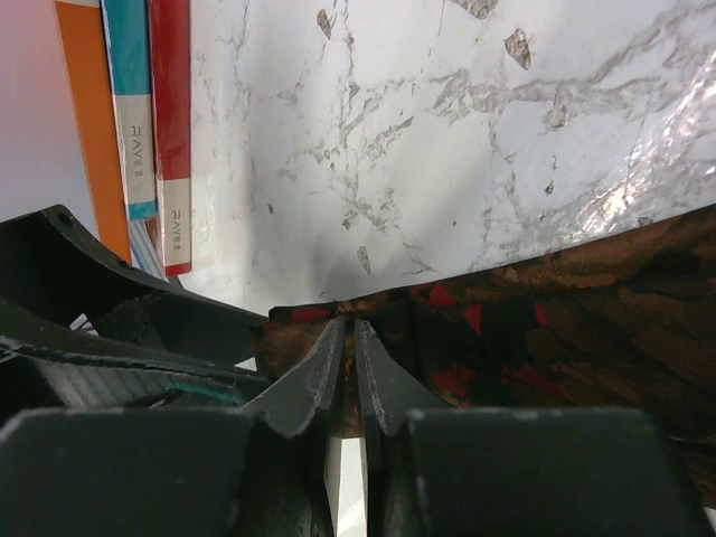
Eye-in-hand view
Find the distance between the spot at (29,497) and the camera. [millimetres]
Roughly 30 mm from the viewpoint.
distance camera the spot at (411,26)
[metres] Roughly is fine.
The spot at (411,26) sits about 0.12 m away.
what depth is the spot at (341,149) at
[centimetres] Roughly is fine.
About 16 cm.
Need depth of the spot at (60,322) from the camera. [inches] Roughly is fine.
About 7 in.
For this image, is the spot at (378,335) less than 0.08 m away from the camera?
nope
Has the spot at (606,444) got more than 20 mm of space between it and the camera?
yep
